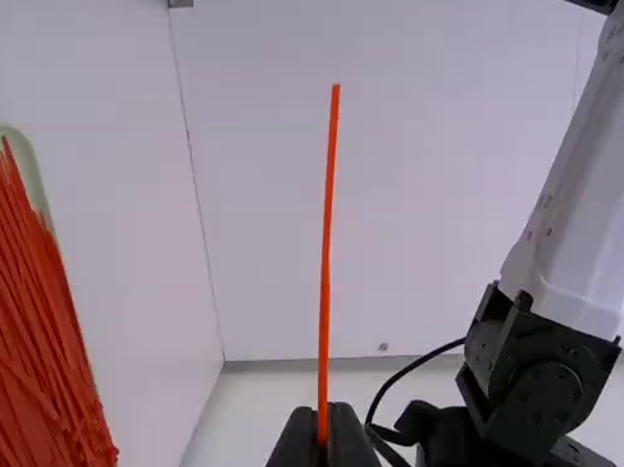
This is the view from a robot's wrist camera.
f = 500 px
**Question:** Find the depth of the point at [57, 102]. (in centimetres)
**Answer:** 45.6

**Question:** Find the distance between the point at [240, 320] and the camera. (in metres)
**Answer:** 0.909

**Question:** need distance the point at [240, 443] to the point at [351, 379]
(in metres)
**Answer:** 0.239

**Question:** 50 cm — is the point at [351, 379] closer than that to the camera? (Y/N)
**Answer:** N.

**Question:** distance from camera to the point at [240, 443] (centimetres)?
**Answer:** 77.4

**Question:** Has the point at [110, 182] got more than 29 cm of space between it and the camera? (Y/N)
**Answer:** Y.

